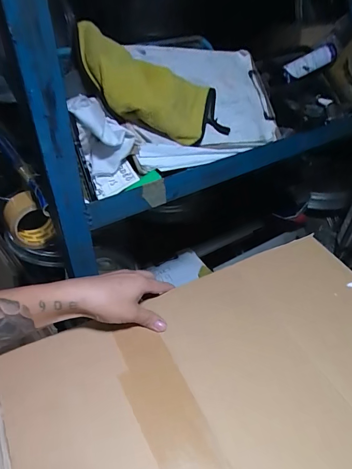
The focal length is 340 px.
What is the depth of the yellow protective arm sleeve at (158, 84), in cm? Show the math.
Endpoints: (76, 49), (229, 132)
Real span ~ 29.3 cm
Span in pixels = sqrt((229 - 76)**2 + (132 - 49)**2) = 174 px
Distance = focal length * real span / span in pixels = 340 * 29.3 / 174 = 57.3 cm
